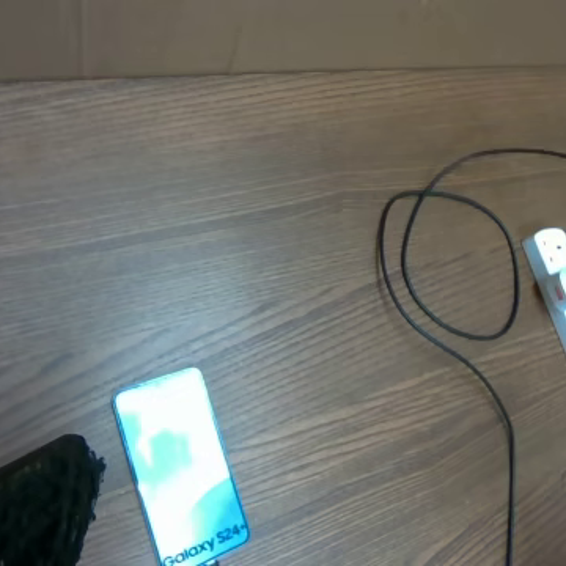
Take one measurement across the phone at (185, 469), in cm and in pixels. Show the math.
True size ≈ 7.6 cm
Edges: (136, 484), (226, 457)
Size in the image = √((226 - 136)² + (484 - 457)²) = 94 px
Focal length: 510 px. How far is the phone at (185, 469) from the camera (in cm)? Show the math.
Distance = focal length · true size / size in the image = 510 · 7.6 / 94 = 41.2 cm
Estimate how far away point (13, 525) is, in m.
0.073
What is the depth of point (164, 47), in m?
0.495
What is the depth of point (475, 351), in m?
0.608
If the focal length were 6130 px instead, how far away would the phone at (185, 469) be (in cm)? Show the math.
Distance = focal length · true size / size in the image = 6130 · 7.6 / 94 = 495.6 cm
